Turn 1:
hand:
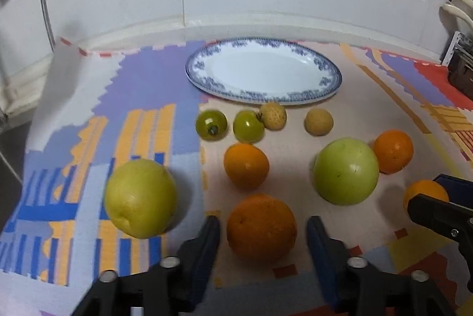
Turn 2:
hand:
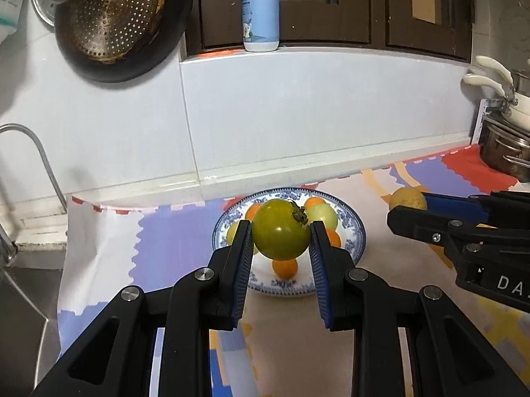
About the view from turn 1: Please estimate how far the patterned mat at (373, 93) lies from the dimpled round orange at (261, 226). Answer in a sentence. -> It's about 28.2cm.
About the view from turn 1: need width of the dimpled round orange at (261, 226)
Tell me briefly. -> Just about 3.9cm.
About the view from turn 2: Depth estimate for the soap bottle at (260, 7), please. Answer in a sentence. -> It's about 32.3cm away.
